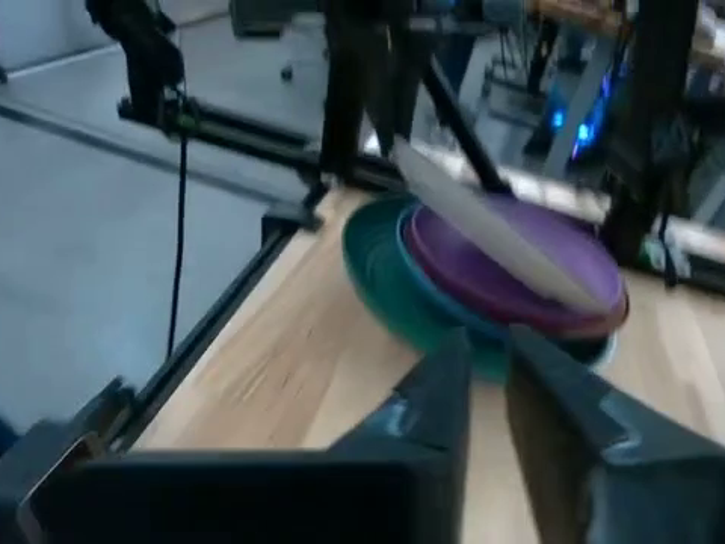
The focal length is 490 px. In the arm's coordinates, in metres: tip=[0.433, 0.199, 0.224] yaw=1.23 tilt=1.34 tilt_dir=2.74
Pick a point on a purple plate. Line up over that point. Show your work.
Purple plate: pixel (468, 274)
Spot straight below the gripper: below the picture
Gap right in the picture ≈ 0.043 m
Gap up in the picture ≈ 0.225 m
Picture right, in the arm's axes = (cos(yaw), sin(yaw)) = (cos(1.23), sin(1.23)) = (0.334, 0.942)
Picture up, in the arm's axes = (-sin(yaw), cos(yaw)) = (-0.942, 0.334)
Move = gap right * picture right + gap up * picture up = 0.043 * (0.334, 0.942) + 0.225 * (-0.942, 0.334) = (-0.198, 0.116) m
Target = tip + move = (0.433, 0.199) + (-0.198, 0.116) = (0.235, 0.315) m
Length of the move = sqrt((-0.198)^2 + 0.116^2) = 0.229 m
Lined up before the move (within 0.02 m)? 0.229 >= 0.02, so no
